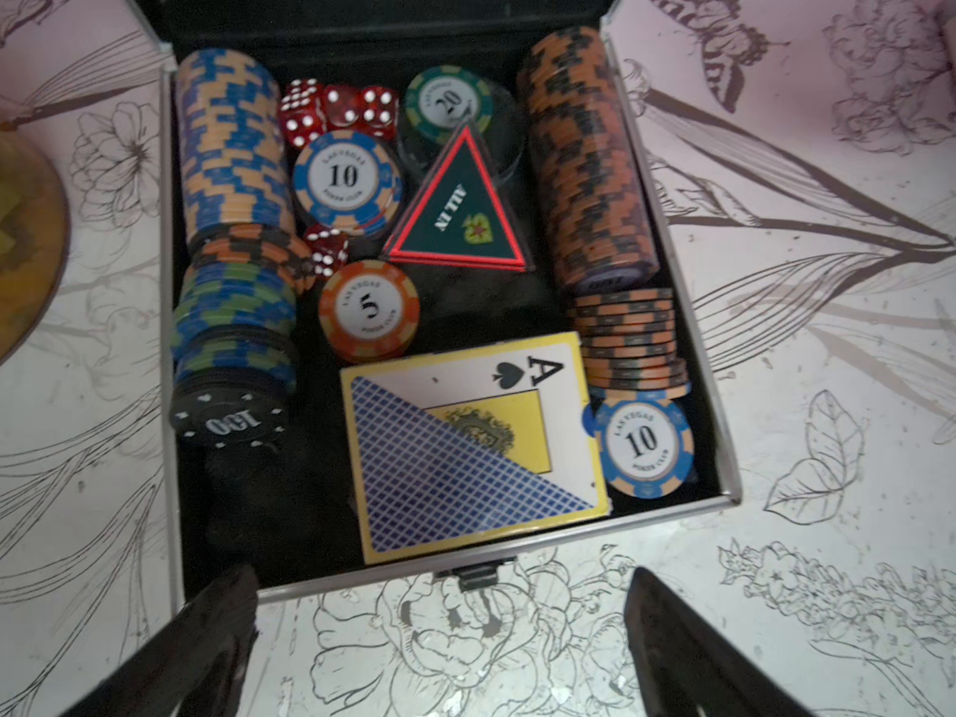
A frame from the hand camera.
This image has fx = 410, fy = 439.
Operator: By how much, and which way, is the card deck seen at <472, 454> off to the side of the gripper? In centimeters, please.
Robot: 1.1 right
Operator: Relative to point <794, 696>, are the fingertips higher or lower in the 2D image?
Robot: higher
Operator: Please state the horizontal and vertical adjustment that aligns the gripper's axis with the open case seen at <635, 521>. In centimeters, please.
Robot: 7.1 right, 3.0 down
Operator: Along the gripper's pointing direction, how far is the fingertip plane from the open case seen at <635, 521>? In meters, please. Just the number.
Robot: 0.046
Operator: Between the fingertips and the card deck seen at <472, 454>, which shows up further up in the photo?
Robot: the card deck seen at <472, 454>
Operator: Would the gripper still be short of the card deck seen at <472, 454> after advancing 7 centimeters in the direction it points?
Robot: nope
